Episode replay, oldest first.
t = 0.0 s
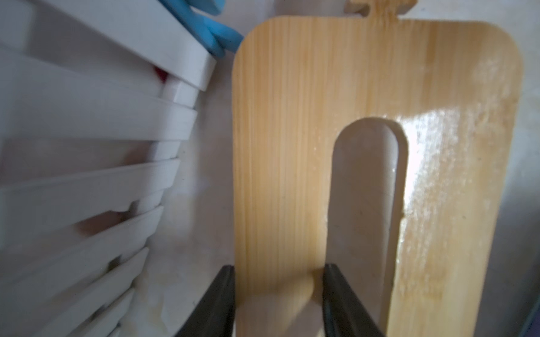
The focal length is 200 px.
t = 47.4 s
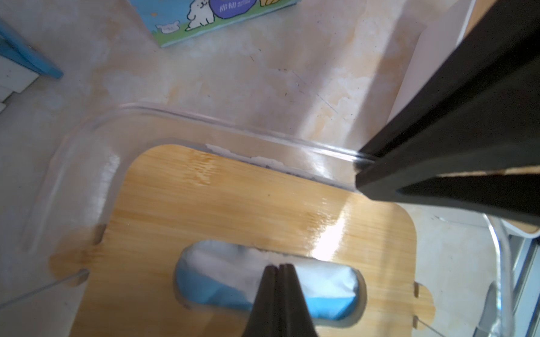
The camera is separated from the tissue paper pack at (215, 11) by 6 inches.
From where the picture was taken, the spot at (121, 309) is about 3 inches away.
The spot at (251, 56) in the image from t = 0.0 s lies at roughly 3 inches from the camera.
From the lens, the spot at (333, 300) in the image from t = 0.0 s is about 3 inches away.
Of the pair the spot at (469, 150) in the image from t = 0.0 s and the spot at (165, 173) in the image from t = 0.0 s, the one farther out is the spot at (165, 173) in the image from t = 0.0 s.
